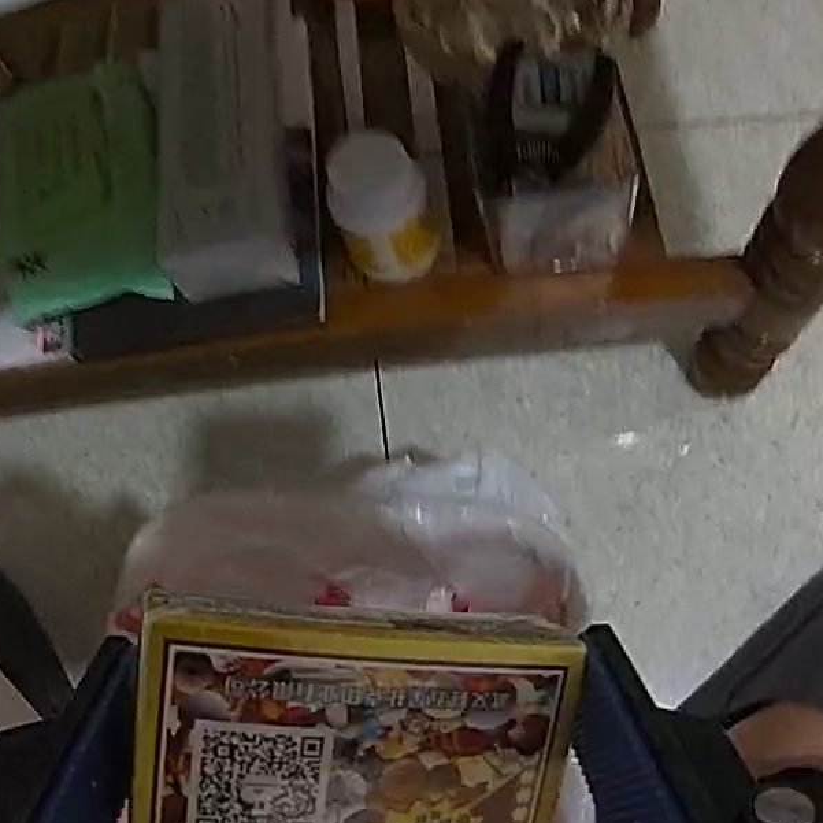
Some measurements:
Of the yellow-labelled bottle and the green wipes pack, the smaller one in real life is the yellow-labelled bottle.
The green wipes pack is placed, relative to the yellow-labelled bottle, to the left in this shot.
